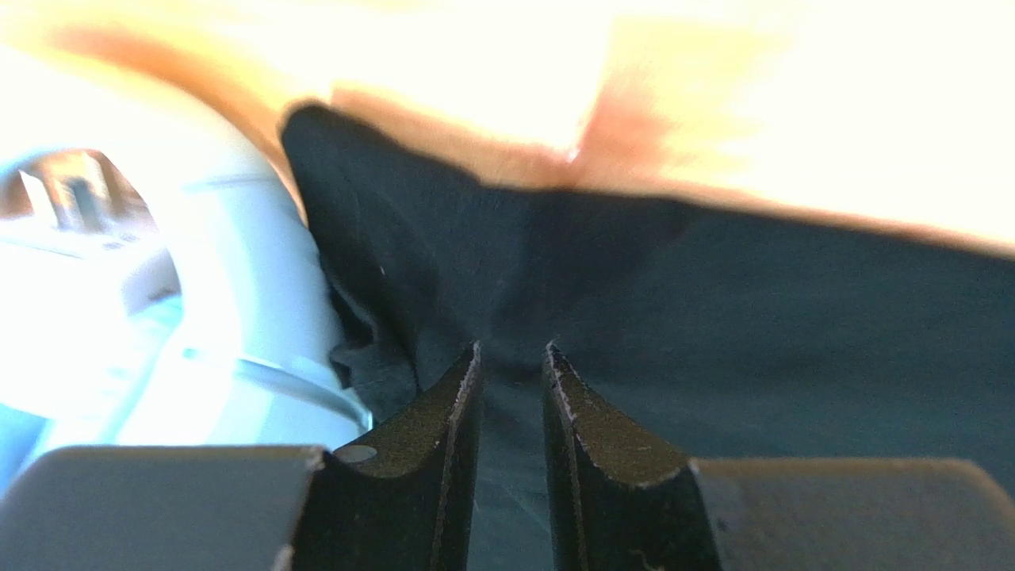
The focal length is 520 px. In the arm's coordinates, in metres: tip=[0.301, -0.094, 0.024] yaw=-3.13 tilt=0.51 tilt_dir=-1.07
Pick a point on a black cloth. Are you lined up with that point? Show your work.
Black cloth: at (774, 346)
Spot straight below the gripper: (522, 336)
Offset right in the image ~ 0.072 m
Offset up in the image ~ 0.007 m
Image right, in the arm's axes = (cos(yaw), sin(yaw)) = (cos(-3.13), sin(-3.13)) = (-1.000, -0.012)
Image up, in the arm's axes = (-sin(yaw), cos(yaw)) = (0.012, -1.000)
Move = offset right * image right + offset up * image up = 0.072 * (-1.000, -0.012) + 0.007 * (0.012, -1.000) = (-0.072, -0.008) m
New position = tip + move = (0.301, -0.094) + (-0.072, -0.008) = (0.229, -0.102) m
Distance to move = sqrt((-0.072)**2 + (-0.008)**2) = 0.072 m
Lined up (within 0.02 m)? 0.072 >= 0.02, so no
